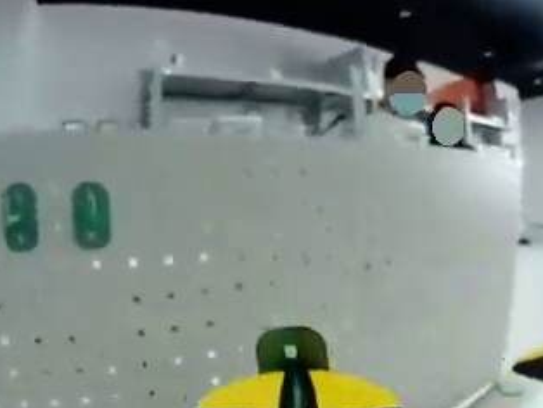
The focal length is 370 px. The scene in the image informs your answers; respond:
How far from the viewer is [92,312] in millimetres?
225

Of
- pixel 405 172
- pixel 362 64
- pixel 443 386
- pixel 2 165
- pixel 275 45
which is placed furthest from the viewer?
pixel 275 45

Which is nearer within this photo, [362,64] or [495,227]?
[495,227]

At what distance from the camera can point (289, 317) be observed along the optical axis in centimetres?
29.3

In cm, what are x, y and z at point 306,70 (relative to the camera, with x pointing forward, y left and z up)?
(307.4, -30.4, 117.7)

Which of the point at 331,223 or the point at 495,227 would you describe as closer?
the point at 331,223

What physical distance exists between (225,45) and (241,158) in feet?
9.204

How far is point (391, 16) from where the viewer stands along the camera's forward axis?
2.859 meters

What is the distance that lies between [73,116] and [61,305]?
8.380 feet

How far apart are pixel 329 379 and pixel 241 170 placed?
194 millimetres

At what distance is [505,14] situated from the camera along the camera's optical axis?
2703 millimetres

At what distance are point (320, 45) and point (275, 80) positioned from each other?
1.066 metres

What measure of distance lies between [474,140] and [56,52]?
4.346m

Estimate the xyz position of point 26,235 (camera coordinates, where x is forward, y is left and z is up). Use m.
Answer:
(0.204, 0.162, -0.021)

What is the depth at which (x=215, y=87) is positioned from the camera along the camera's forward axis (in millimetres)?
2376

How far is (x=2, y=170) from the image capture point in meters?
0.194

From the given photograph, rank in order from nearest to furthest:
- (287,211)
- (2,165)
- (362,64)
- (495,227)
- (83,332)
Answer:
(2,165), (83,332), (287,211), (495,227), (362,64)

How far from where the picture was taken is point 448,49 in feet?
11.095

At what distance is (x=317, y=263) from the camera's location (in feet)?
0.997

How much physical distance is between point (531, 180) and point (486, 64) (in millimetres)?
1727

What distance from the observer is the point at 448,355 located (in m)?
0.399

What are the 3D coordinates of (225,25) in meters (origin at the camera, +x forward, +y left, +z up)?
(2.752, 0.390, 1.463)

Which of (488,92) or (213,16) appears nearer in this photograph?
(213,16)
